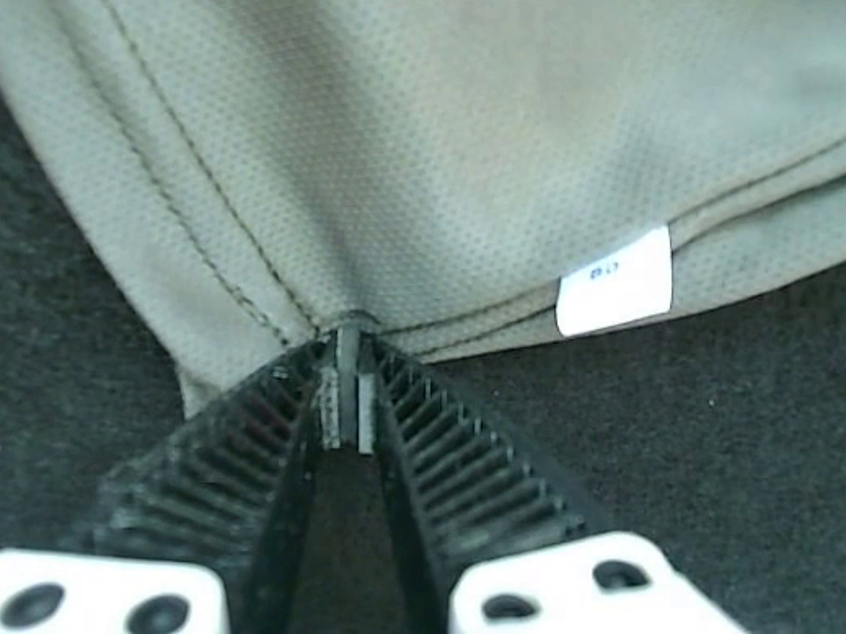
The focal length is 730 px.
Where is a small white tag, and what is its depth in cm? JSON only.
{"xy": [615, 297], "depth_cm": 15.5}
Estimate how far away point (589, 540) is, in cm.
9.3
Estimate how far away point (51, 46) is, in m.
0.136
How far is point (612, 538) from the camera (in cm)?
9.2
